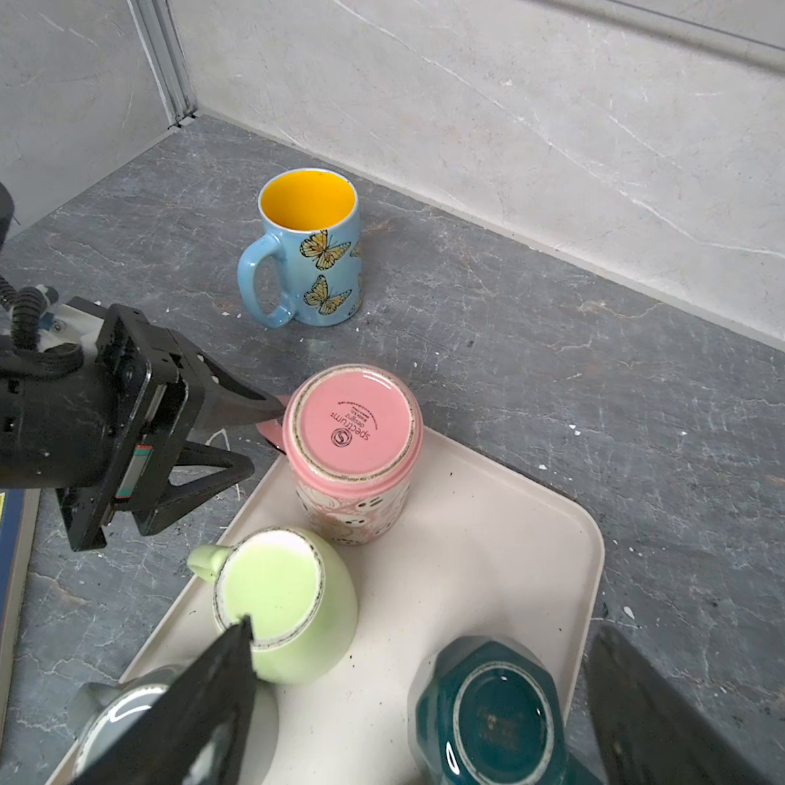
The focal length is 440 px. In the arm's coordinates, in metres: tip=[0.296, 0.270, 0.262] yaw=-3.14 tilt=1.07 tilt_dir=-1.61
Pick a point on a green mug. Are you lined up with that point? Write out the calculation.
Green mug: pixel (286, 612)
Where the gripper would land if it went straight down: (398, 697)
Error right in the picture ≈ -0.061 m
Error up in the picture ≈ 0.029 m
Picture right, in the arm's axes = (cos(yaw), sin(yaw)) = (cos(-3.14), sin(-3.14)) = (-1.000, -0.002)
Picture up, in the arm's axes = (-sin(yaw), cos(yaw)) = (0.002, -1.000)
Move = error right × picture right + error up × picture up = -0.061 × (-1.000, -0.002) + 0.029 × (0.002, -1.000) = (0.061, -0.029) m
Target = tip + move = (0.296, 0.270) + (0.061, -0.029) = (0.357, 0.241) m
Distance to move = √(0.061² + (-0.029)²) = 0.068 m
Lined up (within 0.02 m)? 0.068 ≥ 0.02, so no
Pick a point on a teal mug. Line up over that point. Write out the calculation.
Teal mug: pixel (493, 714)
Where the gripper would land if it went straight down: (398, 697)
Error right in the picture ≈ 0.042 m
Error up in the picture ≈ -0.010 m
Picture right, in the arm's axes = (cos(yaw), sin(yaw)) = (cos(-3.14), sin(-3.14)) = (-1.000, -0.002)
Picture up, in the arm's axes = (-sin(yaw), cos(yaw)) = (0.002, -1.000)
Move = error right × picture right + error up × picture up = 0.042 × (-1.000, -0.002) + (-0.010) × (0.002, -1.000) = (-0.042, 0.010) m
Target = tip + move = (0.296, 0.270) + (-0.042, 0.010) = (0.254, 0.280) m
Distance to move = √((-0.042)² + 0.010²) = 0.043 m
Lined up before the move (within 0.02 m)? 0.043 ≥ 0.02, so no
